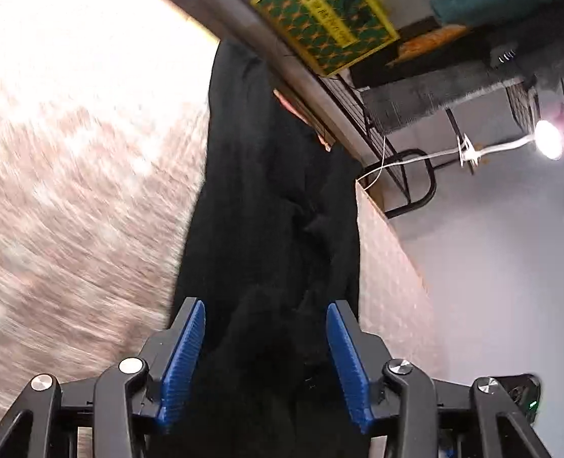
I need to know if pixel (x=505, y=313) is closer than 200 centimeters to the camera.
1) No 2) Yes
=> 2
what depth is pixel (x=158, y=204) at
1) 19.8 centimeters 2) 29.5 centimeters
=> 1
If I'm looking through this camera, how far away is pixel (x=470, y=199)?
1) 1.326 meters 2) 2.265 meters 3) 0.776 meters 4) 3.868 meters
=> 1
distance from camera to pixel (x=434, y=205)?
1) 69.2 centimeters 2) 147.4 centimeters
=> 2
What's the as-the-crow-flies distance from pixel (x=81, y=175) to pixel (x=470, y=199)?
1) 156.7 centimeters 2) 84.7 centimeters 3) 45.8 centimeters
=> 1
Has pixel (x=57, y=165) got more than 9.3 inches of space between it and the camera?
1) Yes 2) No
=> 2
